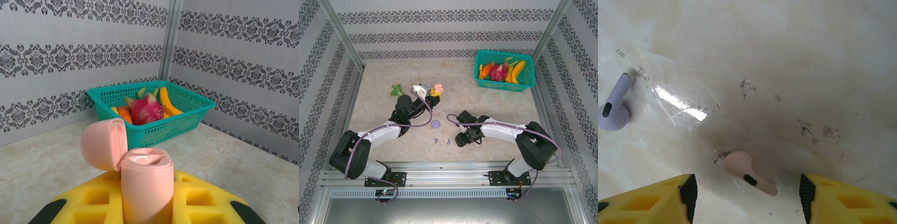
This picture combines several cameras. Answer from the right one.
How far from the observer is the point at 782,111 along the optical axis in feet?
0.293

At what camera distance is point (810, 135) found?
9.0 centimetres

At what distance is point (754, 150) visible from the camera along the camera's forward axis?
0.097 metres

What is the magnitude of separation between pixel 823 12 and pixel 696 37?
57mm

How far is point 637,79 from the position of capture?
0.319ft

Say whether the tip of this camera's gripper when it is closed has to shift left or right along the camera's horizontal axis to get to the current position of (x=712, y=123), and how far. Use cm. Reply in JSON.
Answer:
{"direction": "left", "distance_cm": 1.9}

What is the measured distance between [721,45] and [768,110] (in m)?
0.038

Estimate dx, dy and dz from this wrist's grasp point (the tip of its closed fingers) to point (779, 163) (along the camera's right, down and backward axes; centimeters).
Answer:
(1.6, -0.9, -0.4)

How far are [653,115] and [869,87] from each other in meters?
0.109

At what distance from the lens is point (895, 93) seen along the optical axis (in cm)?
7.9

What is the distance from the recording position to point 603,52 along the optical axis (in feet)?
0.316

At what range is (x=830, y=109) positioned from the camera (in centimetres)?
8.5

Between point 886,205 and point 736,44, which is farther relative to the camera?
point 736,44

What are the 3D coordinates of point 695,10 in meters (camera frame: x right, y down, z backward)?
(-0.024, -0.048, -0.084)

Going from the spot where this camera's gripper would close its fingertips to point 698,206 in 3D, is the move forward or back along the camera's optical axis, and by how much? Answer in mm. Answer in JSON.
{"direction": "forward", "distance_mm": 20}

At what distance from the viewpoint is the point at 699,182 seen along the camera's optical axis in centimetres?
10.8

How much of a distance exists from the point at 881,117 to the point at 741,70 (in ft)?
0.222

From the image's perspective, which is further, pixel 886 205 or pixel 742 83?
pixel 742 83

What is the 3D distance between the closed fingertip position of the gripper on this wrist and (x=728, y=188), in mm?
19

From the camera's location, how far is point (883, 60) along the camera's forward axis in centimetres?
7.7

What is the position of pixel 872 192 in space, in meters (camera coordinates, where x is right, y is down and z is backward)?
(0.048, 0.030, -0.069)

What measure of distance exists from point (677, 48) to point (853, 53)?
8.0 centimetres

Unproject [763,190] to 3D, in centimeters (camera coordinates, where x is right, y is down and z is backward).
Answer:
(0.8, 3.8, -9.2)

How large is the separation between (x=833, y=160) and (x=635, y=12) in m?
0.122

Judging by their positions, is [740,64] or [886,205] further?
[740,64]
